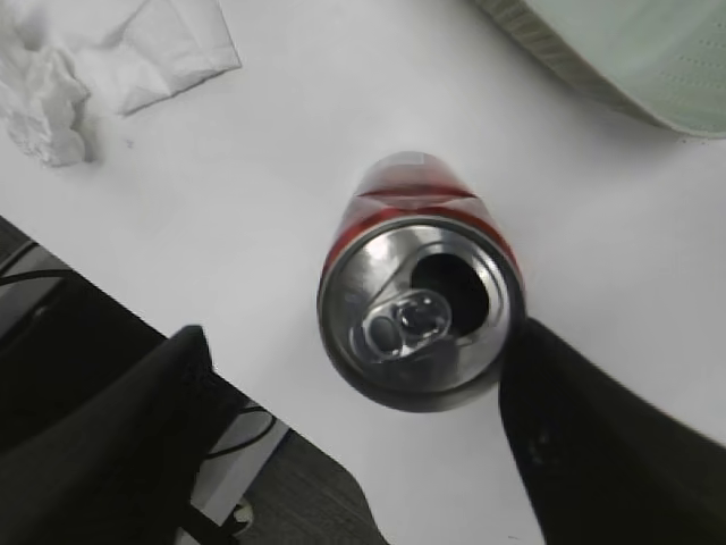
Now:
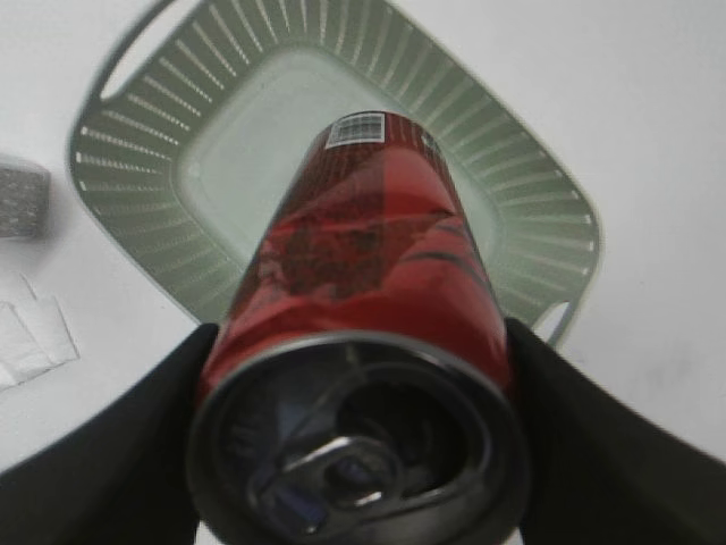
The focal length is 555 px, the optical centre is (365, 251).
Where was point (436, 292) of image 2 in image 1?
moved
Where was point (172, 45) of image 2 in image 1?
out of view
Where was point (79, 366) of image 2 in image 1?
[242, 77]
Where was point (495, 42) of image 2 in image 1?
out of view
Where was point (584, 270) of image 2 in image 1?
out of view
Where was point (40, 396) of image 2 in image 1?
[197, 113]
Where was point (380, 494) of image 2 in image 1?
moved
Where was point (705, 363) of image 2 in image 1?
out of view
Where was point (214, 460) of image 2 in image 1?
on the gripper
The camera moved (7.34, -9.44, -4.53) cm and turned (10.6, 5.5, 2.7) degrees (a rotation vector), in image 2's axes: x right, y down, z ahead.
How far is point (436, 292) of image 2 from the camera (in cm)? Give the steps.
In image 1: it moved, so can't triangulate
Depth by eye: about 8.8 cm
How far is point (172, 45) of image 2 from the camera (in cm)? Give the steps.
In image 1: out of view, so can't triangulate
Depth by eye: about 25.3 cm
